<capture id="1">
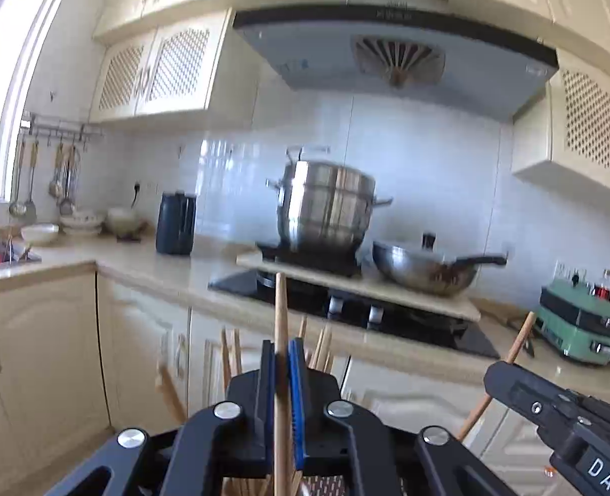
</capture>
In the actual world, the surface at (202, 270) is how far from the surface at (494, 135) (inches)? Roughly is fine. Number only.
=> 47
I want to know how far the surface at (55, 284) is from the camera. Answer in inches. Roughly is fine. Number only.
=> 27
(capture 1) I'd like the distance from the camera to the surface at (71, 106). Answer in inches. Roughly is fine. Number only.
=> 41
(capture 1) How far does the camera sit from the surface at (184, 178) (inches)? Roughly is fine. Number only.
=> 55
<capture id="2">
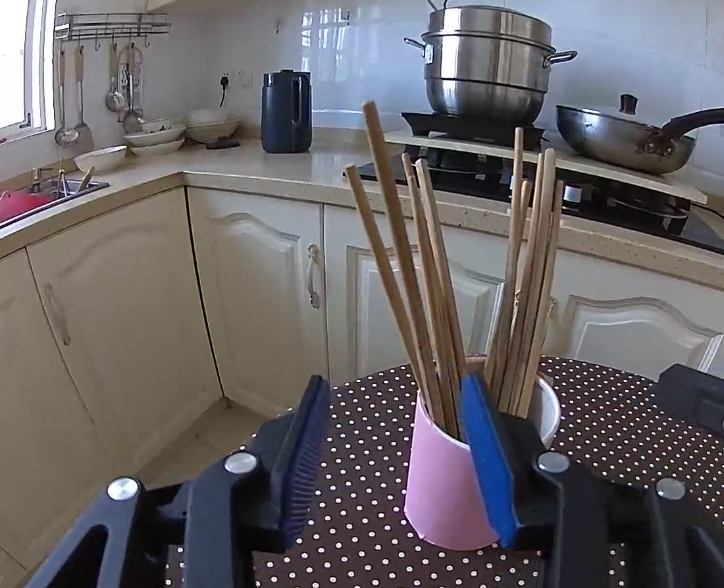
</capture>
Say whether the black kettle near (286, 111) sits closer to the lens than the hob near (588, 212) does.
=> no
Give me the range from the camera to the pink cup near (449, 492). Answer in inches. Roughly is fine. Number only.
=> 8
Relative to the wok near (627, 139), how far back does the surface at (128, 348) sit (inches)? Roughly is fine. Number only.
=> 11
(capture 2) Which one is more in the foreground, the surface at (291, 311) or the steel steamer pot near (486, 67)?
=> steel steamer pot near (486, 67)
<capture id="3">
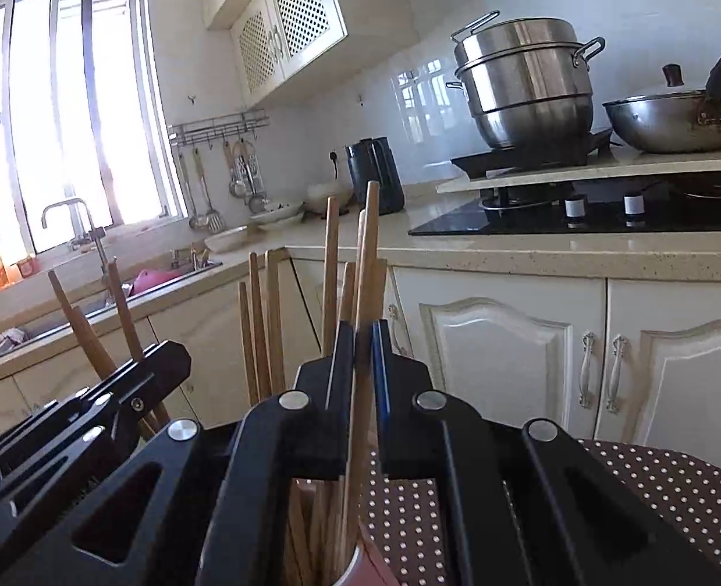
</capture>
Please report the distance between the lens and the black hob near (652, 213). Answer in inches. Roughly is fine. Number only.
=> 16
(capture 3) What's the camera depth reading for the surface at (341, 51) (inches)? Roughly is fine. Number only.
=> 37
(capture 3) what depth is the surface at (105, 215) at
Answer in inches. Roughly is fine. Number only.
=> 47
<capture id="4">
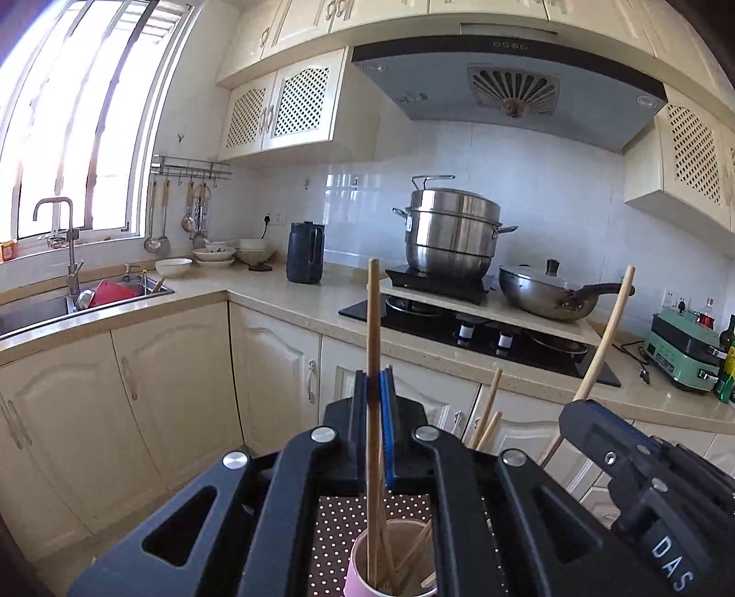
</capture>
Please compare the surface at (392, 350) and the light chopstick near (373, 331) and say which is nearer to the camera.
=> light chopstick near (373, 331)
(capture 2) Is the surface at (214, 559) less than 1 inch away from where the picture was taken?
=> no
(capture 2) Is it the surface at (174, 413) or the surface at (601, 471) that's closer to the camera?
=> surface at (601, 471)
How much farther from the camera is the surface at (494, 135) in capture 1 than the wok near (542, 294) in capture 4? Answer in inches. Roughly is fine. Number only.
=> 15
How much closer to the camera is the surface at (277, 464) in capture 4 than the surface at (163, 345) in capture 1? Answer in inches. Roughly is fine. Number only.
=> 28
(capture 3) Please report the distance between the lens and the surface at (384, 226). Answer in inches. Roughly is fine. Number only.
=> 34
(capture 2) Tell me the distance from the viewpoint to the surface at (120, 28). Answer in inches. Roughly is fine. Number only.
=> 40
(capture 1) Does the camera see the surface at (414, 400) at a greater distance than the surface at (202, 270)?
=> no
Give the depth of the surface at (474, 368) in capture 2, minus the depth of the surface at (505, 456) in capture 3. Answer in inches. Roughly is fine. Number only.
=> 7
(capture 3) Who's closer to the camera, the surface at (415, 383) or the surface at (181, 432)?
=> surface at (181, 432)
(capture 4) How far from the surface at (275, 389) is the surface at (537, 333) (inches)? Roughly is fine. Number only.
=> 33
